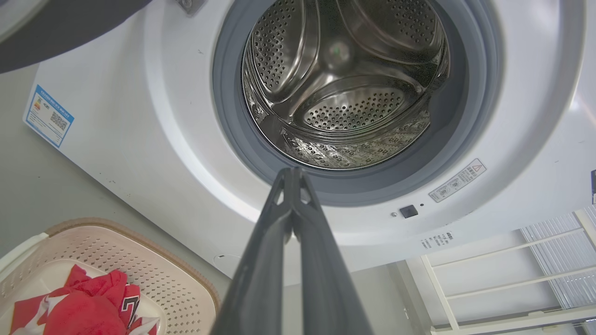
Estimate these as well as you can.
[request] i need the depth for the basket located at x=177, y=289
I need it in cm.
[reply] roughly 40.1 cm
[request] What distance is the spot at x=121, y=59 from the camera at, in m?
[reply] roughly 0.281 m
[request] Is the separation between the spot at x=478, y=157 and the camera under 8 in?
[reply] no
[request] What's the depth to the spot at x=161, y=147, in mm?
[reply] roughly 353 mm
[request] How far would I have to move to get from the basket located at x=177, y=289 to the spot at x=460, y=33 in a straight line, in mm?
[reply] roughly 543 mm
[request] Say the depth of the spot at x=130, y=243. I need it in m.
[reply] roughly 0.344 m
